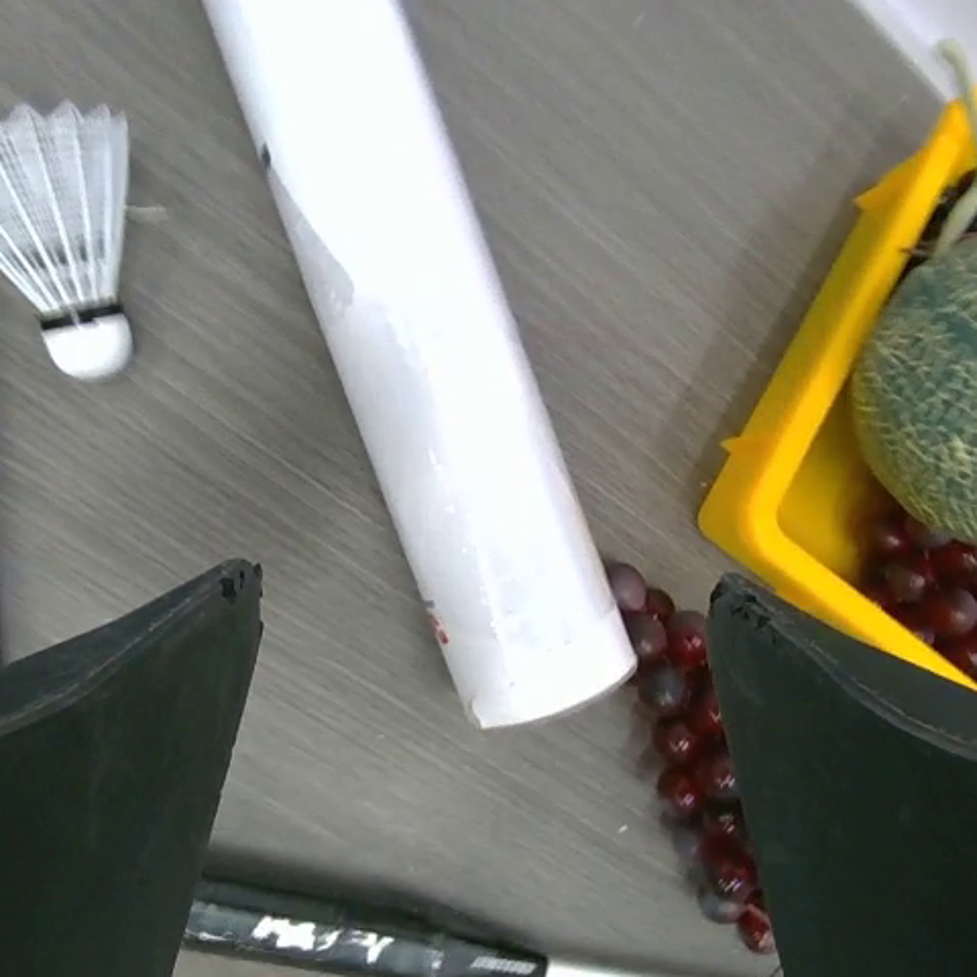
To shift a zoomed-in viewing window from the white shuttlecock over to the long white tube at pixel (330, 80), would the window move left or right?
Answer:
right
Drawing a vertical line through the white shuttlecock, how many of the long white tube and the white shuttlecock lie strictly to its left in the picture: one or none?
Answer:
none
